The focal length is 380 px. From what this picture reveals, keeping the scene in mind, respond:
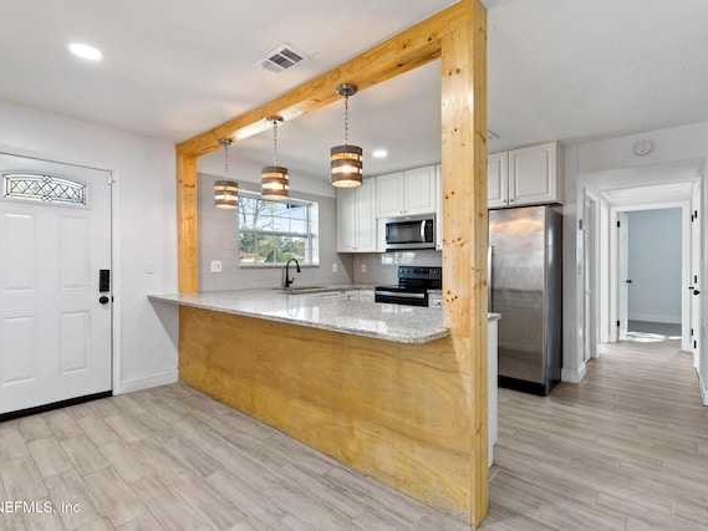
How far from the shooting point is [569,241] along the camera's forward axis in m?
4.17

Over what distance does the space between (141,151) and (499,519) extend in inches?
160

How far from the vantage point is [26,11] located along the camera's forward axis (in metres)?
1.85

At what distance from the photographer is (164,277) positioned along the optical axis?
12.7ft

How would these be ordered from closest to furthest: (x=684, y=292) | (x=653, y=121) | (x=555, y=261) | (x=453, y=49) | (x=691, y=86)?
(x=453, y=49) < (x=691, y=86) < (x=653, y=121) < (x=555, y=261) < (x=684, y=292)

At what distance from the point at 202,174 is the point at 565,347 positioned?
437 cm

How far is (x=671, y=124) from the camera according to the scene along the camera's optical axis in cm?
350

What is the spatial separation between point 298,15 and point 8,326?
10.4 ft

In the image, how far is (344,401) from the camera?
2390 millimetres

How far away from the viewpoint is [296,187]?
5110 mm

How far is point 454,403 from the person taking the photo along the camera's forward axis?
74.8 inches

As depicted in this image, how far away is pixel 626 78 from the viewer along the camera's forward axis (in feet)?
8.51

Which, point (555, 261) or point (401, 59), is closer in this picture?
point (401, 59)

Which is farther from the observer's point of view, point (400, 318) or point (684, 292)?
point (684, 292)

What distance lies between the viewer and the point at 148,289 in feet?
12.3

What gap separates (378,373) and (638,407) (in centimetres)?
271

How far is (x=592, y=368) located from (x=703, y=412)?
1364 mm

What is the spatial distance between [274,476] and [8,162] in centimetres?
313

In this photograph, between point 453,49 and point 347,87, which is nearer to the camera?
point 453,49

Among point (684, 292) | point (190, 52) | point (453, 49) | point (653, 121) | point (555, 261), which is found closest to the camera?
point (453, 49)

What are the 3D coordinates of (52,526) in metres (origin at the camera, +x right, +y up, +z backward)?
(-1.44, -1.25, -1.78)

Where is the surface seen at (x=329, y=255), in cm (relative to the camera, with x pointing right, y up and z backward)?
(-37, 15, -555)

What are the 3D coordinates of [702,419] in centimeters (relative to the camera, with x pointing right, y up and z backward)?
(279, -124, -316)
